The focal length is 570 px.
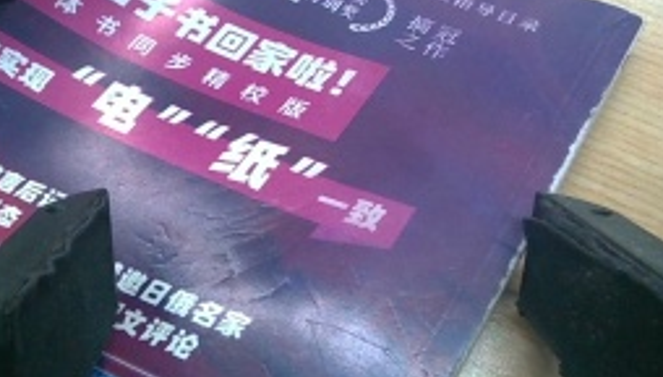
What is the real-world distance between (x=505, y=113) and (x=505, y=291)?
0.036m

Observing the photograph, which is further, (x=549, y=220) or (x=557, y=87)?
(x=557, y=87)

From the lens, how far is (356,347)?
94mm

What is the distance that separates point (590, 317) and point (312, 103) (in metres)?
0.067

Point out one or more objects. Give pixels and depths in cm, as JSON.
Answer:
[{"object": "cover", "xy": [241, 143], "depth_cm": 11.6}]

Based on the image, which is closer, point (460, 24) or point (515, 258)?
point (515, 258)

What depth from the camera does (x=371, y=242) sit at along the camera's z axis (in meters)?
0.104

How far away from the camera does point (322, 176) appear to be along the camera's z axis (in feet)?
0.366

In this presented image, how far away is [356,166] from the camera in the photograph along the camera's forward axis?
113 millimetres

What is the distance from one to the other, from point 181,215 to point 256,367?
3.3cm

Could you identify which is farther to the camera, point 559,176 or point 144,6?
point 144,6

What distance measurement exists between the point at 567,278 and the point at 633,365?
0.58 inches

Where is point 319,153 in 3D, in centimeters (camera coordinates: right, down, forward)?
(-0.3, -0.7, 11.4)

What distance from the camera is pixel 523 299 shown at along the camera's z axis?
0.342 feet

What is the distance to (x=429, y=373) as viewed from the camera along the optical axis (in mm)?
92

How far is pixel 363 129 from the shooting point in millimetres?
117

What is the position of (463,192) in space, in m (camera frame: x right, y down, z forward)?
(0.024, 0.001, 0.110)

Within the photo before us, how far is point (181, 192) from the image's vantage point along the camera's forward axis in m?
0.110
